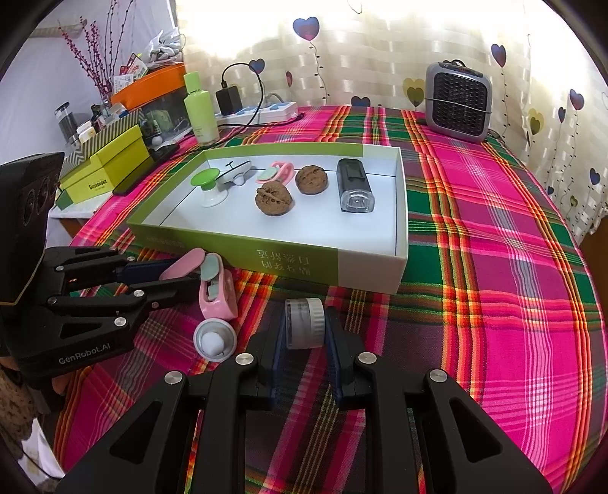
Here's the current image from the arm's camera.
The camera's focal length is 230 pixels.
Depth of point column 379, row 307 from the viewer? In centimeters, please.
The camera is 13.3 centimeters from point column 379, row 307.
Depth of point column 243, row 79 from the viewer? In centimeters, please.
The camera is 49.2 centimeters from point column 243, row 79.
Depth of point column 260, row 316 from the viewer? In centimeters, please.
The camera is 14.2 centimeters from point column 260, row 316.
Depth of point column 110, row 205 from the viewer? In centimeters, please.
The camera is 31.3 centimeters from point column 110, row 205.
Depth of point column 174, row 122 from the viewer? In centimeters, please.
The camera is 50.9 centimeters from point column 174, row 122.
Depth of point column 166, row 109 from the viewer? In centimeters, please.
The camera is 46.7 centimeters from point column 166, row 109.
